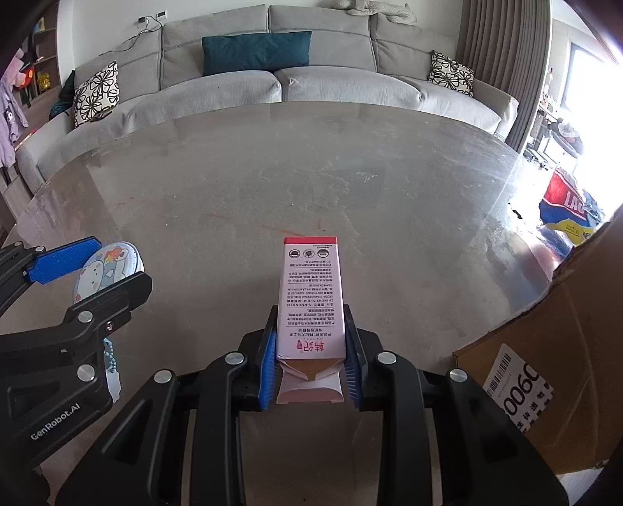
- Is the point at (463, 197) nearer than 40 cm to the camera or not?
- Yes.
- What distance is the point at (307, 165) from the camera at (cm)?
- 25.0 cm.
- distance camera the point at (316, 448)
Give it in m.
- 0.089 m.
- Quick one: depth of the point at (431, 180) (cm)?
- 24.9 cm.
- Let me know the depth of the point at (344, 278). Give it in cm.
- 15.7 cm.
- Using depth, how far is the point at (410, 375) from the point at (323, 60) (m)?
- 1.695 m.
